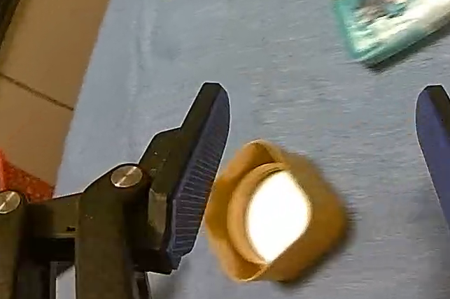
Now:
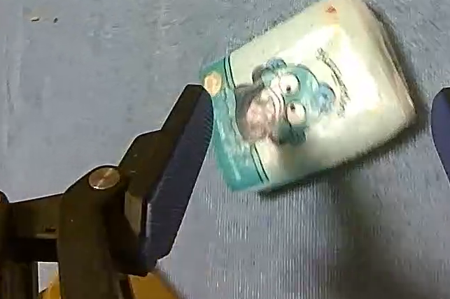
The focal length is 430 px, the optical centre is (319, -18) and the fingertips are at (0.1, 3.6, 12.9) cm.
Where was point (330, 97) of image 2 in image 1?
out of view
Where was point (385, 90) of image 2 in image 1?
out of view
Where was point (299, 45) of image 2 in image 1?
out of view
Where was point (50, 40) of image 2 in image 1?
[185, 7]
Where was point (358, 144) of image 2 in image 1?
[443, 9]
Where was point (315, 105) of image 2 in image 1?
out of view
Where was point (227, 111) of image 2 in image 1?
[351, 5]
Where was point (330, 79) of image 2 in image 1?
out of view
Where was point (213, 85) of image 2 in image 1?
out of view
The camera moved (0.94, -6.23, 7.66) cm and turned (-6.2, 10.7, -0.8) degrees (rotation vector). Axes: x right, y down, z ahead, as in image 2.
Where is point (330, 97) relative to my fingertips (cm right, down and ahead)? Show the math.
In image 1: out of view, so can't triangulate
Depth by eye: about 14.3 cm
Right of the camera = (x - centre x) * depth / focal length = (330 - 319) * 14.3 / 430 = 0.4 cm
Down from the camera = (y - centre y) * depth / focal length = (97 - (-18)) * 14.3 / 430 = 3.8 cm
From the fingertips = (right, down, depth) - fingertips = (0.4, 3.8, 14.3) - (0.1, 3.6, 12.9) = (0.3, 0.2, 1.4) cm
Between the fingers? maybe
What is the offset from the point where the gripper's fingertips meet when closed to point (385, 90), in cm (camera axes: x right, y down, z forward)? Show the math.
In image 1: out of view, so can't triangulate
Depth by eye: about 13.7 cm
Right of the camera: about 2.2 cm
Down from the camera: about 3.6 cm
From the fingertips = (right, down, depth) - fingertips = (2.2, 3.6, 13.7) - (0.1, 3.6, 12.9) = (2.1, 0.0, 0.8) cm
Between the fingers? maybe
